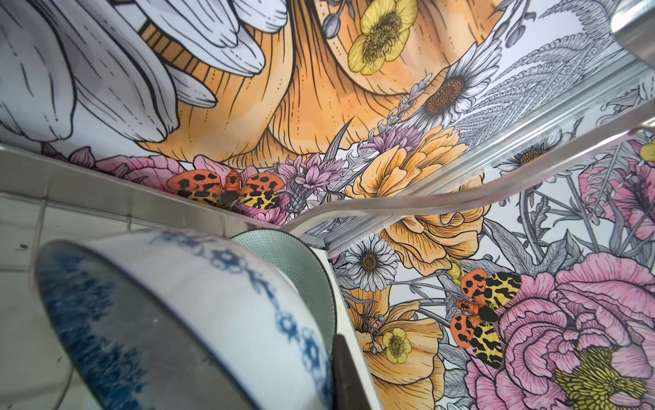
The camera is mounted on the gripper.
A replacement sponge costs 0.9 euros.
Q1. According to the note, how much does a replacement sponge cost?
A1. A replacement sponge costs 0.9 euros.

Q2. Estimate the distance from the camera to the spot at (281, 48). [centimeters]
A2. 17.9cm

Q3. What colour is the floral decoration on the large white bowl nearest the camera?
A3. The floral decoration on the bowl is blue.

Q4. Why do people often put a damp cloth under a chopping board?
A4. It stops the board from slipping while they cut.

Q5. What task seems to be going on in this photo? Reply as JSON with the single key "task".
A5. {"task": "handling bowls"}

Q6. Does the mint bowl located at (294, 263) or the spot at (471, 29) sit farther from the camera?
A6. The spot at (471, 29)

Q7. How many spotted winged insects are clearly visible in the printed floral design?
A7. Two insects

